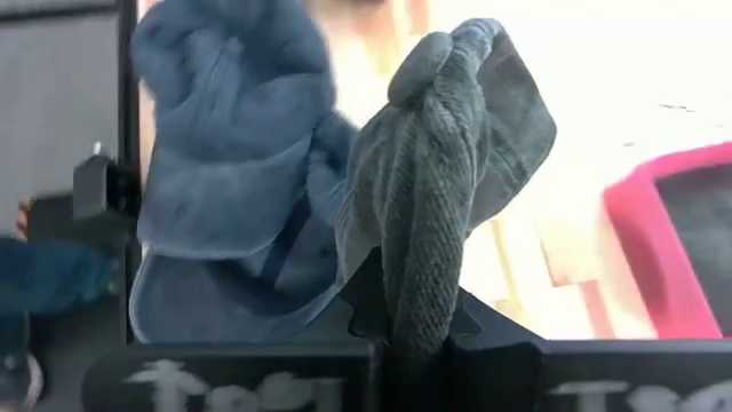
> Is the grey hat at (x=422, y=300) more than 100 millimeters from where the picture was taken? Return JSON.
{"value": false}
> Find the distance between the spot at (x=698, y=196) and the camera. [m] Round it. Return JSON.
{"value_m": 0.33}
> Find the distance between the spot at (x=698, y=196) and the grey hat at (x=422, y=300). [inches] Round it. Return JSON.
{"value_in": 15}
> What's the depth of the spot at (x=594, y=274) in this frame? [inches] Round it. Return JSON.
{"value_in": 14}
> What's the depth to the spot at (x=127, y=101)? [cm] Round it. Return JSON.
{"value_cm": 37}
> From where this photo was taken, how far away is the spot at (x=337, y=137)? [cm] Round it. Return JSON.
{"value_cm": 35}
